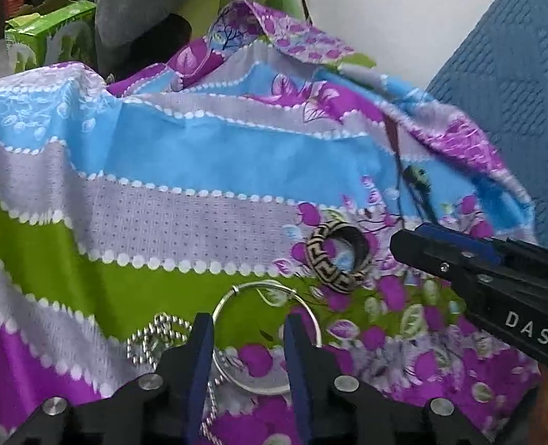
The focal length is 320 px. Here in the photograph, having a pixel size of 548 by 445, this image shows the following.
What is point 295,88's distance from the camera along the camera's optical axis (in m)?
0.393

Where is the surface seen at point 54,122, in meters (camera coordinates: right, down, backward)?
(-0.152, -0.073, -0.178)

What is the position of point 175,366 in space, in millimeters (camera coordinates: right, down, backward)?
(-29, 42, -85)

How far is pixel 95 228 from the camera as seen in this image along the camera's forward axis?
164 millimetres

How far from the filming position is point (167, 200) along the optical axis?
19.3cm

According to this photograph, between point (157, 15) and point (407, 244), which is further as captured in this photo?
point (157, 15)

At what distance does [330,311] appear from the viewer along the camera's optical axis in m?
0.191

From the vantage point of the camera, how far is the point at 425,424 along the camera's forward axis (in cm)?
6.3

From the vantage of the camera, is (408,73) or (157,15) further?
(408,73)

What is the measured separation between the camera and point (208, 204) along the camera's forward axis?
0.665ft

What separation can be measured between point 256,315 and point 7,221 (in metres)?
0.160

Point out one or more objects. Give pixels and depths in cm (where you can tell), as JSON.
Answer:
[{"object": "silver hoop bangle", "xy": [251, 287]}, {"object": "green box", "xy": [48, 33], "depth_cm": 39.3}, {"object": "black-and-cream patterned bangle", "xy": [336, 256]}, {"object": "silver bead chain", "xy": [153, 339]}, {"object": "bright floral cloth", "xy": [127, 220], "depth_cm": 17.5}]

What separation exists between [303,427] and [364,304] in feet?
0.463

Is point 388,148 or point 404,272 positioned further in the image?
point 388,148

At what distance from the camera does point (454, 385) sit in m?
0.190

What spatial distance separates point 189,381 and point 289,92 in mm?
385

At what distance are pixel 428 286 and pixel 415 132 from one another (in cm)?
17.3

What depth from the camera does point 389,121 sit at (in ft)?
1.051
